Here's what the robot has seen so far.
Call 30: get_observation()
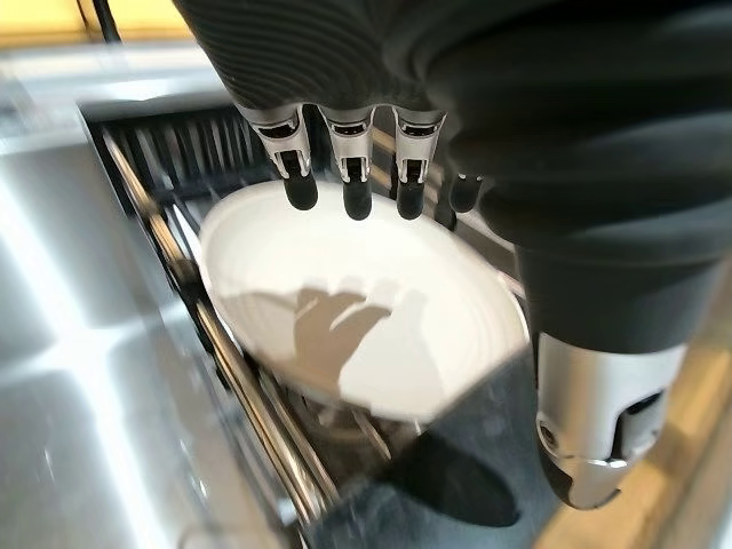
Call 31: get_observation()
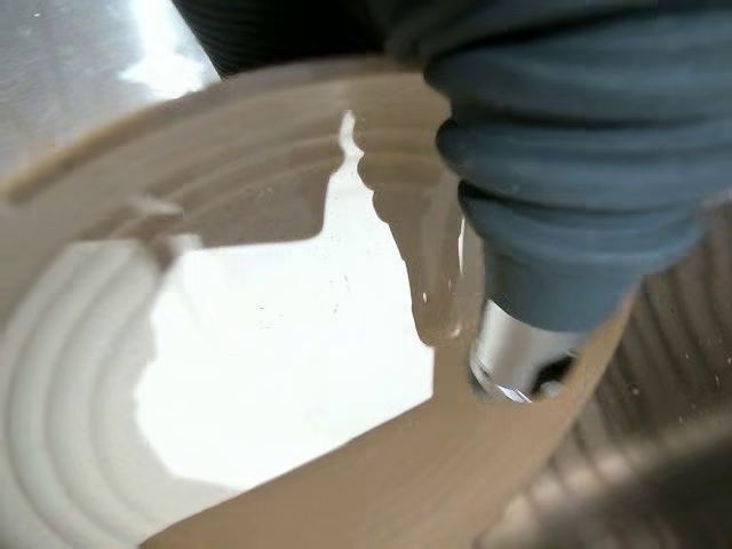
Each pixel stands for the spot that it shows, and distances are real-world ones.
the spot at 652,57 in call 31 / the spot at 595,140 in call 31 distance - 11 mm
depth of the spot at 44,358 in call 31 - 110 mm
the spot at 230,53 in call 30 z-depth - 73 mm
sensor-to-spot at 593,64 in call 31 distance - 44 mm
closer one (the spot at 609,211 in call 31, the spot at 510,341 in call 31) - The spot at 609,211 in call 31
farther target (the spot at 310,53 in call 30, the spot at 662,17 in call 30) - The spot at 310,53 in call 30
